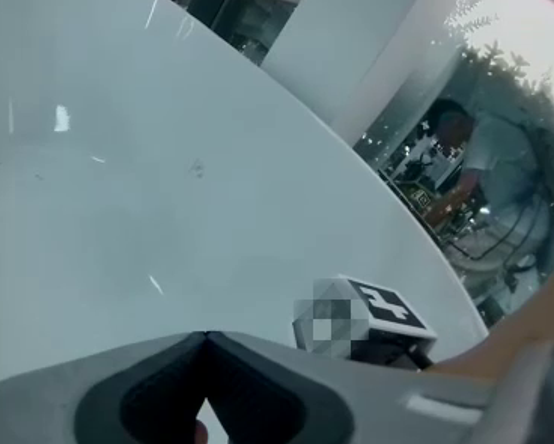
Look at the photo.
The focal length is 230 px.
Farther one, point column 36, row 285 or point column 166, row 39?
point column 166, row 39
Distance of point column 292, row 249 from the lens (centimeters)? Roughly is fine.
33 cm
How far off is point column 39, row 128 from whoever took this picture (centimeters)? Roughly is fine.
38 cm
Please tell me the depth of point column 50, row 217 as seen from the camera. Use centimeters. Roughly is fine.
34 cm
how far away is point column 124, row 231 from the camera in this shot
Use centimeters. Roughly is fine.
44 cm
